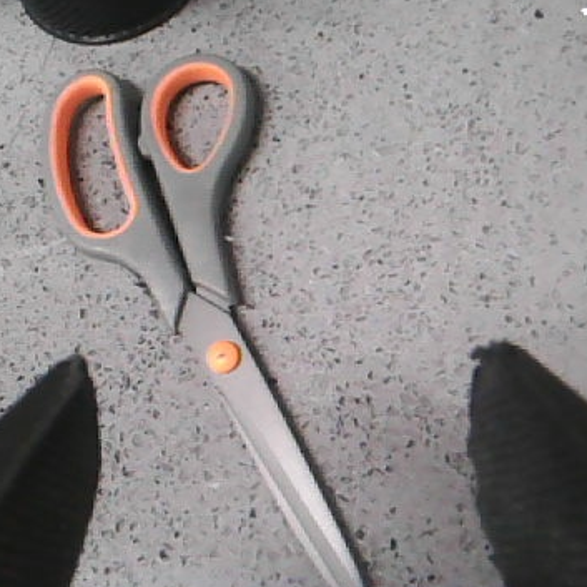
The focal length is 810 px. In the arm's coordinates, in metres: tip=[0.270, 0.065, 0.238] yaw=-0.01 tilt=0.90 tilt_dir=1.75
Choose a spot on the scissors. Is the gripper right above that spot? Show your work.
Scissors: pixel (170, 240)
Going straight down, the gripper lands at: (401, 524)
Error right in the picture ≈ -0.065 m
Error up in the picture ≈ 0.088 m
Picture right, in the arm's axes = (cos(yaw), sin(yaw)) = (cos(-0.01), sin(-0.01)) = (1.000, -0.010)
Picture up, in the arm's axes = (-sin(yaw), cos(yaw)) = (0.010, 1.000)
Move = error right · picture right + error up · picture up = -0.065 · (1.000, -0.010) + 0.088 · (0.010, 1.000) = (-0.064, 0.089) m
Goal = tip + move = (0.270, 0.065) + (-0.064, 0.089) = (0.206, 0.154) m
Length of the move = √((-0.064)² + 0.089²) = 0.110 m
Lined up (within 0.02 m)? 0.110 ≥ 0.02, so no
